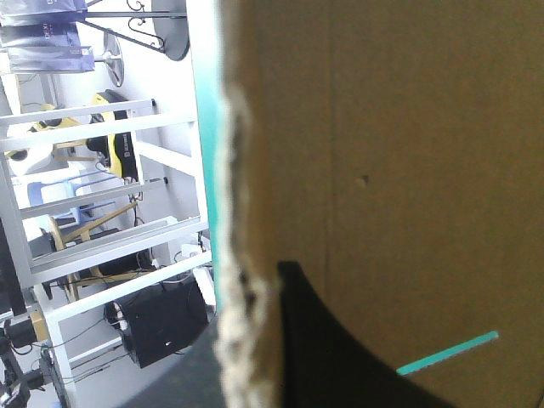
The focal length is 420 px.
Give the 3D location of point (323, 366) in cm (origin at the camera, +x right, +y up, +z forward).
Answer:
(0.9, -3.0, 6.9)

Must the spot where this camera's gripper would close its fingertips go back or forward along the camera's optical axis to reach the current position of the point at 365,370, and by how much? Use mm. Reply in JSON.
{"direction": "back", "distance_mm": 53}

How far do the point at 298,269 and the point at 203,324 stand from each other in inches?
96.18

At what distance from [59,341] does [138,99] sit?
2.18m

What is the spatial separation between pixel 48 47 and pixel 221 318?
9.909ft

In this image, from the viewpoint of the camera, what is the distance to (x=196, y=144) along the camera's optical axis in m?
2.38

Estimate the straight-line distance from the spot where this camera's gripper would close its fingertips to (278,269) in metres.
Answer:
0.01

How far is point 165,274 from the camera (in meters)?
2.27

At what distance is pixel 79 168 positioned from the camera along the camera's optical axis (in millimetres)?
4009

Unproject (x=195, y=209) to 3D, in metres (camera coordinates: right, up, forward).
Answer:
(-0.499, -0.181, 2.879)

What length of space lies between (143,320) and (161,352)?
0.21 m

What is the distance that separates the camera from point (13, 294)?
1757mm

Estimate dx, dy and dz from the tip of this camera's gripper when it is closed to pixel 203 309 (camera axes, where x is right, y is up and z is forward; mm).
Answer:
(-373, -691, 2281)

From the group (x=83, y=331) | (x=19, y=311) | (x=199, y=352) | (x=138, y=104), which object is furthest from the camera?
(x=138, y=104)

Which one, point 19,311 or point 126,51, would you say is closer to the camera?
point 19,311

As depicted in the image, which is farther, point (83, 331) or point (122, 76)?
point (122, 76)

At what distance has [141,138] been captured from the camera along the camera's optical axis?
343.1 centimetres

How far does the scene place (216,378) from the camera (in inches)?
2.59

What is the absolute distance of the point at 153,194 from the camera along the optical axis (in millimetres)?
3575

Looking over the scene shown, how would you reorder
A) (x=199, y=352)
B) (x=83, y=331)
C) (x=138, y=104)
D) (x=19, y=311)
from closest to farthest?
(x=199, y=352), (x=19, y=311), (x=83, y=331), (x=138, y=104)

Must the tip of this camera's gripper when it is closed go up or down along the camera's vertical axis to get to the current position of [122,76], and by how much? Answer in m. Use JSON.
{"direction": "up", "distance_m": 0.968}

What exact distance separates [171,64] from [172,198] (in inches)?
39.37

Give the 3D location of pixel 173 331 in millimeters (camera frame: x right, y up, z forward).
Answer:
(-517, -812, 2305)

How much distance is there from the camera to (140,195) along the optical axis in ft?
12.46

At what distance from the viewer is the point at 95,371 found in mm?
2786

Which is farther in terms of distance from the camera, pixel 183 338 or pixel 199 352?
pixel 183 338

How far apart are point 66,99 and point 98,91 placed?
1.09 metres
